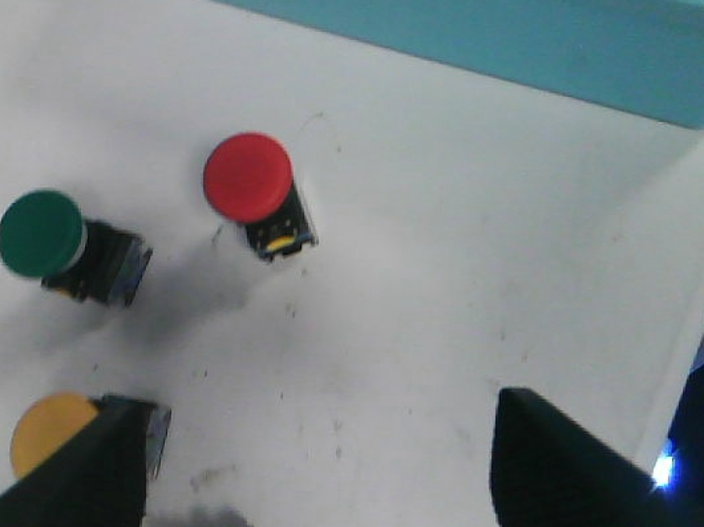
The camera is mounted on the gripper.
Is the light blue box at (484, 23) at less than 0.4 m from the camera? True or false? true
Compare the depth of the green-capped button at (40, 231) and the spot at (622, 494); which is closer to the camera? the spot at (622, 494)
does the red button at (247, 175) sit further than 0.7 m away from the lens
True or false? false
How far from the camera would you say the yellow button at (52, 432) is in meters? ~0.259 m
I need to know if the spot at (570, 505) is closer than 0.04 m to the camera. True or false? false
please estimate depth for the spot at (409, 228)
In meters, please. ~0.330 m
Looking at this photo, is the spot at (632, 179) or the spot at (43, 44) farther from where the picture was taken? the spot at (43, 44)
